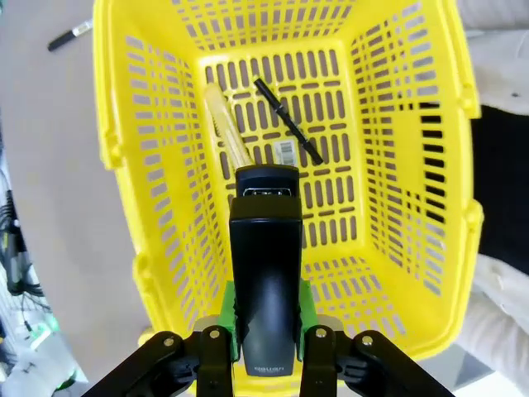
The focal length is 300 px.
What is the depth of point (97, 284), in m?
0.37
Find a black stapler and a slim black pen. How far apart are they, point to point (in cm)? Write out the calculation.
Black stapler: pixel (265, 272), depth ≈ 11.9 cm
Slim black pen: pixel (287, 121), depth ≈ 29.9 cm
Gap across the image ≈ 11.8 cm
Depth gap = 29.9 - 11.9 = 18.0 cm
Straight-line distance = √(gap across the image² + depth gap²) = √(11.8² + 18.0²) = 21.5 cm
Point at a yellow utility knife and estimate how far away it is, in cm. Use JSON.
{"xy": [226, 129], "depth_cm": 29.7}
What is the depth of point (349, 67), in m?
0.29
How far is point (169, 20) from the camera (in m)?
0.18
